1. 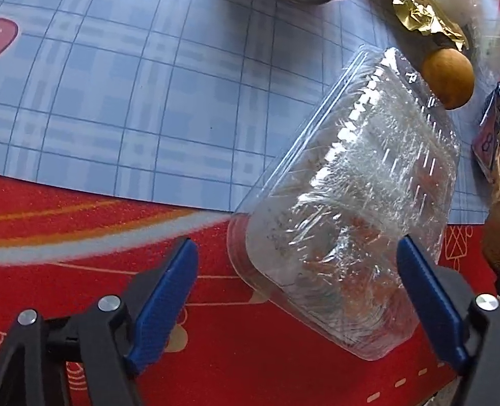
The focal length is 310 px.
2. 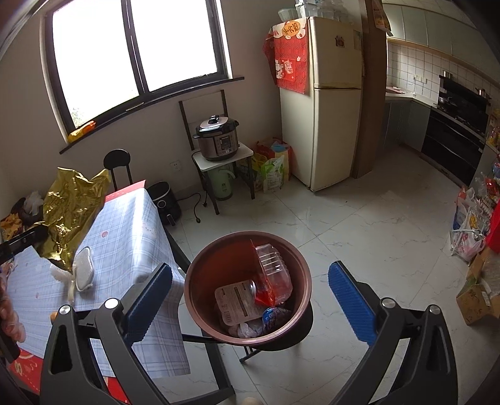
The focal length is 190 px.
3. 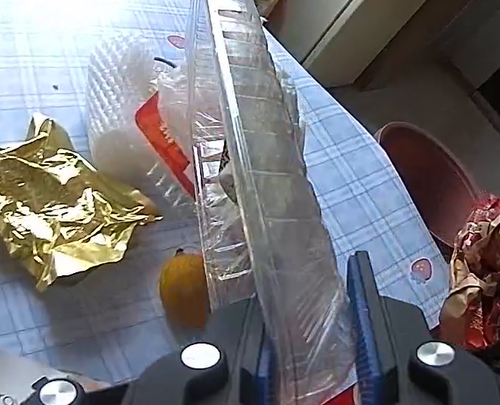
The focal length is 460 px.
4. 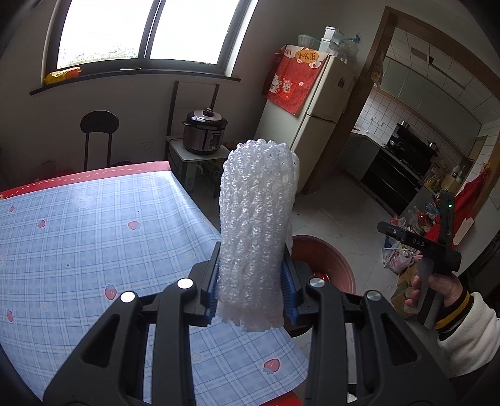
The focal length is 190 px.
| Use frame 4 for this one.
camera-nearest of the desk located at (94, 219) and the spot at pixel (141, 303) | the spot at pixel (141, 303) |
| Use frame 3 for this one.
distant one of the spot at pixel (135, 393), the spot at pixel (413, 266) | the spot at pixel (413, 266) |
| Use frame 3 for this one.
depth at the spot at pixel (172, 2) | 55 cm |
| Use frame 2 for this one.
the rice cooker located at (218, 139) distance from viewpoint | 116 cm |
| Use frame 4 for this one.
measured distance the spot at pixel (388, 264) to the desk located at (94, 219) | 227 cm |
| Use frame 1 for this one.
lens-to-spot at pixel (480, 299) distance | 6 cm |
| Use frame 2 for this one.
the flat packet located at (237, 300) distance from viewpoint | 43 cm |
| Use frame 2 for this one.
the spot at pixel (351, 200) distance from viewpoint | 145 cm |
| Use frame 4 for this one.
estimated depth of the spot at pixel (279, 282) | 9 cm |
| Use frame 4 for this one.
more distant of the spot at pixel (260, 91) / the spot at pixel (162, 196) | the spot at pixel (260, 91) |
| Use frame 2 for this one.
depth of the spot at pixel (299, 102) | 123 cm |
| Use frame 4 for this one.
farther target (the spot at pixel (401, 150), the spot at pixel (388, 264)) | the spot at pixel (401, 150) |
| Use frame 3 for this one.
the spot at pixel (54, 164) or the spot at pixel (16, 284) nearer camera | the spot at pixel (16, 284) |
